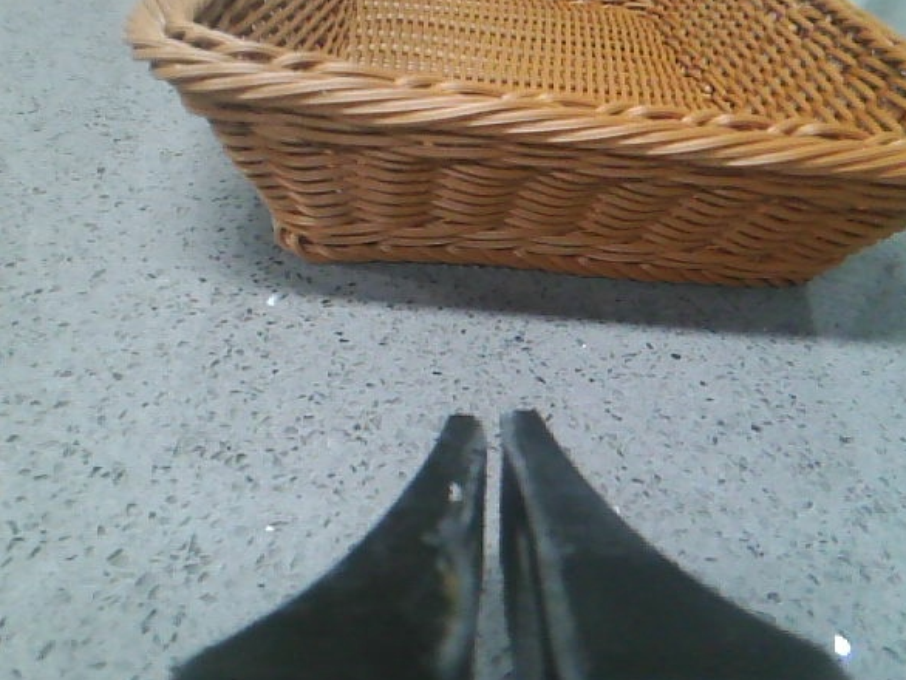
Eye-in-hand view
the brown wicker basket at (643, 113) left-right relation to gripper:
right
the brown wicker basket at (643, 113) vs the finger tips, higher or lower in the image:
higher
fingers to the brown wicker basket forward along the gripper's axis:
9.1cm
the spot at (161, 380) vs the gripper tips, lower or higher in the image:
higher
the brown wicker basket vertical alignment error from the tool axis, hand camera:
up: 4.6cm
